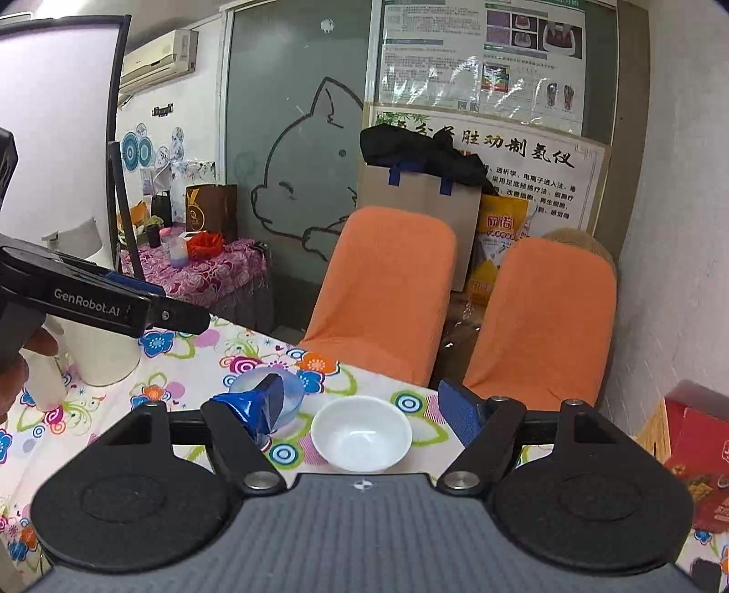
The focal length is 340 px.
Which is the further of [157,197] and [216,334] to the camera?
[157,197]

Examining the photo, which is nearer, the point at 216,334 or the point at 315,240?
the point at 216,334

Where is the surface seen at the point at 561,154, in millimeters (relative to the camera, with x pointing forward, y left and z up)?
(981, -689, 505)

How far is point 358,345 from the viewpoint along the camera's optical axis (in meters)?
0.970

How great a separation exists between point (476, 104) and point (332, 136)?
2.041 feet

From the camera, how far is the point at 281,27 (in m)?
1.178

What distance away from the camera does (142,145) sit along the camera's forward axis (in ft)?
6.113

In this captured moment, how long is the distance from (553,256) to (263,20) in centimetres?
163.2

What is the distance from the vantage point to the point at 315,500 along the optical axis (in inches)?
1.99

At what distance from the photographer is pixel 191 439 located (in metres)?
0.080

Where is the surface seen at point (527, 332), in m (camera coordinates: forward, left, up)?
(0.803, -0.416, -0.089)

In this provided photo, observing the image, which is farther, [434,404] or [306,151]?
[306,151]

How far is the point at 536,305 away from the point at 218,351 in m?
0.733

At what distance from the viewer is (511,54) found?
89.3cm

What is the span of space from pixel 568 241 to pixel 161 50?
2.244 meters

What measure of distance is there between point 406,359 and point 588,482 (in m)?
0.855

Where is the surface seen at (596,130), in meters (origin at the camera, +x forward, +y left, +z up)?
(0.879, -0.806, 0.584)

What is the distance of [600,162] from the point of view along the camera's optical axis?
921 mm

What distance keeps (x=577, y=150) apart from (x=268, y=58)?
1.398 m

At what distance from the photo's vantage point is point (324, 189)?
1.471 metres

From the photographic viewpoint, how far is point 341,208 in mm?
1480

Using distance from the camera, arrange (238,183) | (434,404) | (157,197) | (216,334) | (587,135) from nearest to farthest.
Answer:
(434,404), (216,334), (587,135), (238,183), (157,197)

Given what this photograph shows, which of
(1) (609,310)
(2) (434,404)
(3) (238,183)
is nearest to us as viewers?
(2) (434,404)
